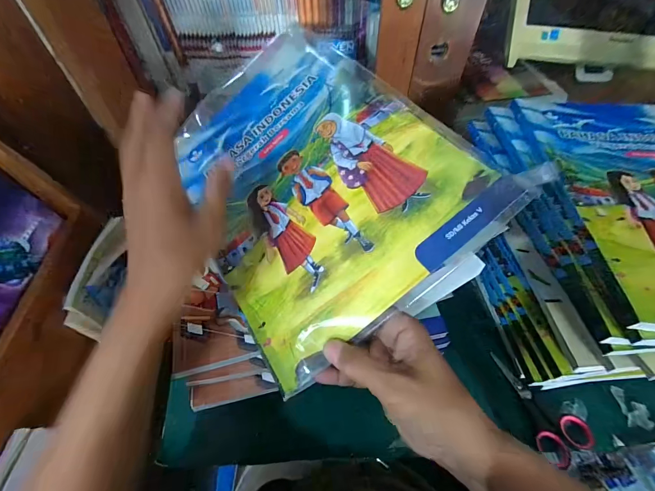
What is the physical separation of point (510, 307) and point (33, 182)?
31.47 inches

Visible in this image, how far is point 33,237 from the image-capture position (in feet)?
1.835

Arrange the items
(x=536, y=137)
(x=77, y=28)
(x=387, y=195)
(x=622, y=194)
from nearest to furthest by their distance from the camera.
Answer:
(x=387, y=195) → (x=622, y=194) → (x=536, y=137) → (x=77, y=28)

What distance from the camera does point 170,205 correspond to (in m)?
0.189

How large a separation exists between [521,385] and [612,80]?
2.404ft

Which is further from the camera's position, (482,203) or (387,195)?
(387,195)

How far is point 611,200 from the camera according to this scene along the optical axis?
28.4 cm

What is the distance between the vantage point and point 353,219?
230mm

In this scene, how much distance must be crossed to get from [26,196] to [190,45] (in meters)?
0.409

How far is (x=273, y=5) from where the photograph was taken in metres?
0.567

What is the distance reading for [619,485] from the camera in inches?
22.45

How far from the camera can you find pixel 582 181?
0.299 metres

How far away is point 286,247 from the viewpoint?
0.247 metres

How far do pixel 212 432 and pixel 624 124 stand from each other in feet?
1.832

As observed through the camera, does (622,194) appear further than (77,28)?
No

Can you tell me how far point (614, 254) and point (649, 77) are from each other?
0.624 meters

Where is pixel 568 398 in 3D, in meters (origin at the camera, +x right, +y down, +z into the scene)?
(0.260, 0.165, 0.336)

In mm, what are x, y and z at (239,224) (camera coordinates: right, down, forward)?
(-81, -19, 287)

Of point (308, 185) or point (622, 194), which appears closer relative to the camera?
point (308, 185)

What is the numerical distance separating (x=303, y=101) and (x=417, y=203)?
0.168 metres

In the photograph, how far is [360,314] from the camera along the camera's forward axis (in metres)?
0.206

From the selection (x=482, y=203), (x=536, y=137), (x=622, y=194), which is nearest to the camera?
(x=482, y=203)

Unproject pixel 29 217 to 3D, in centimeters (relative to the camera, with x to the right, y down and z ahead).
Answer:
(-53.3, -5.0, 55.8)
